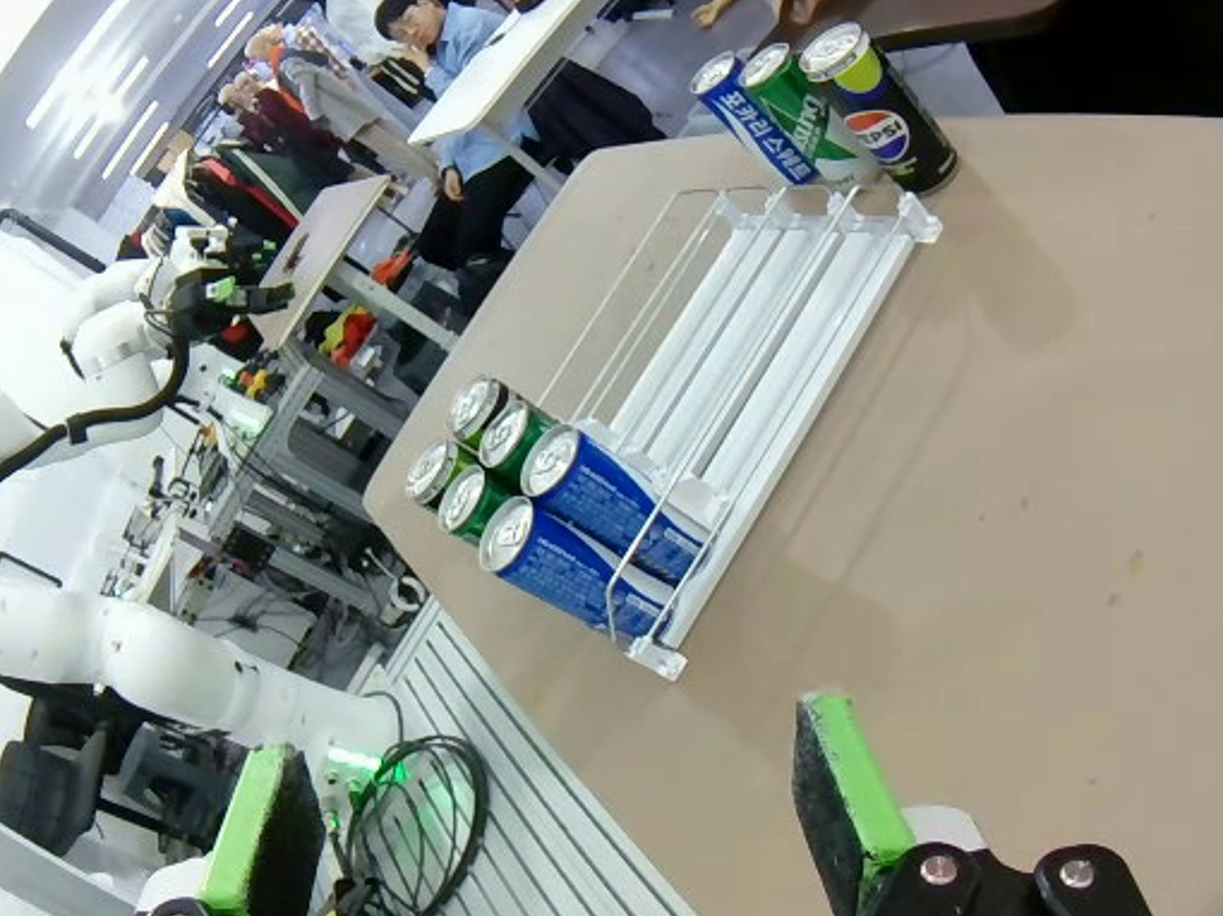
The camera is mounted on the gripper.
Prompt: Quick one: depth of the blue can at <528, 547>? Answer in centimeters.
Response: About 51.9 cm

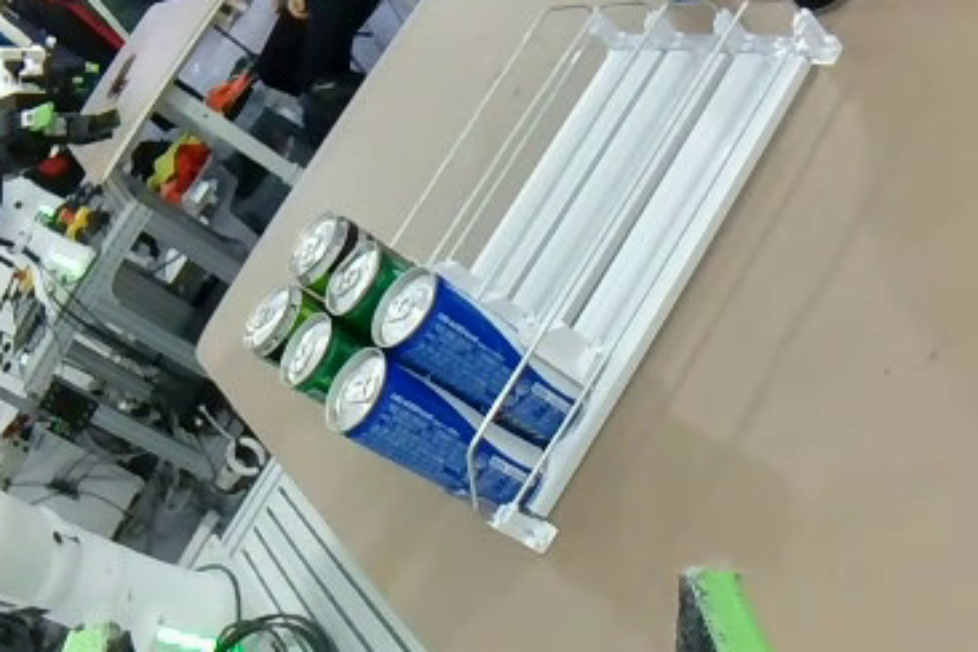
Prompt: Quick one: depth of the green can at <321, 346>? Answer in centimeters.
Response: About 56.8 cm

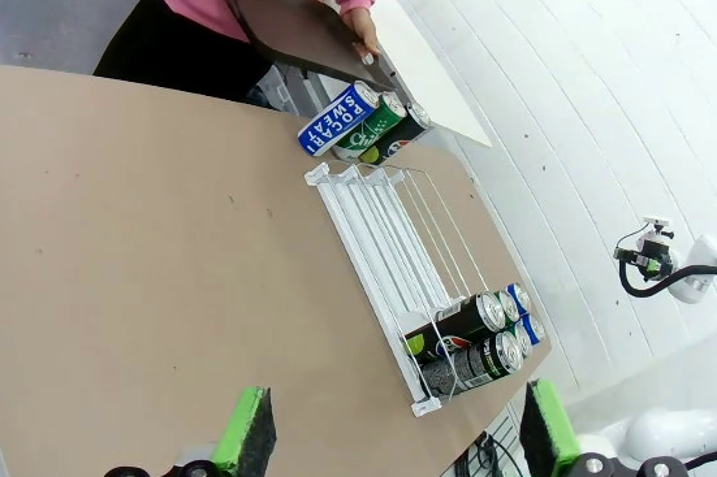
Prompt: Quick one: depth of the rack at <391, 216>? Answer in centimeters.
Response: About 80.7 cm

